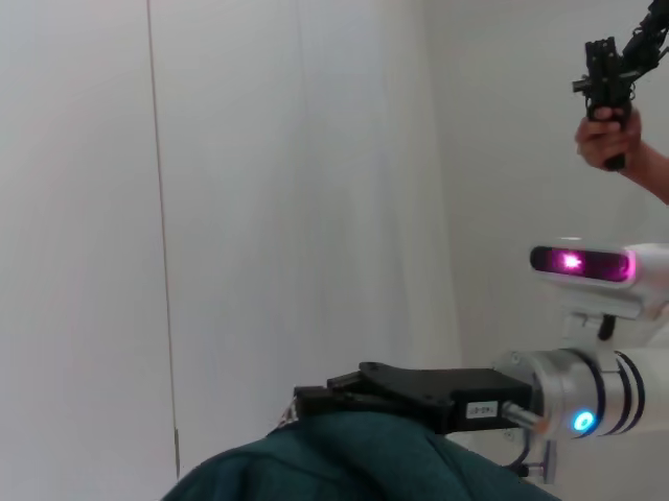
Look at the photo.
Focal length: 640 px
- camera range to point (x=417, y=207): 141.1 cm
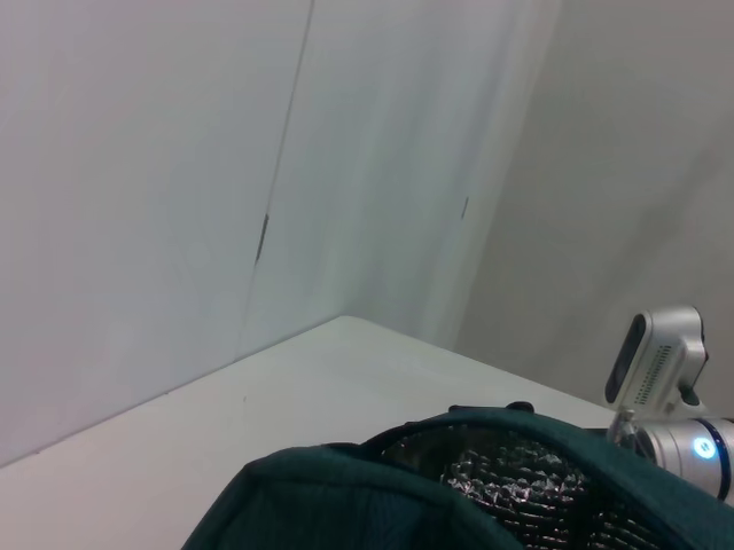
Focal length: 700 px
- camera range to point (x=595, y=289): 152.8 cm
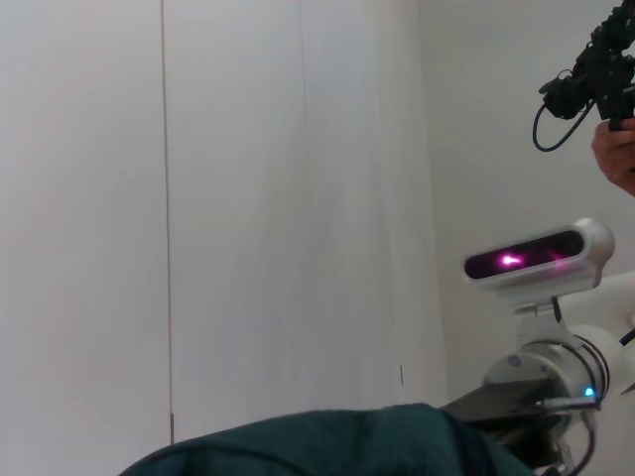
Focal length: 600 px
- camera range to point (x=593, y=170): 146.1 cm
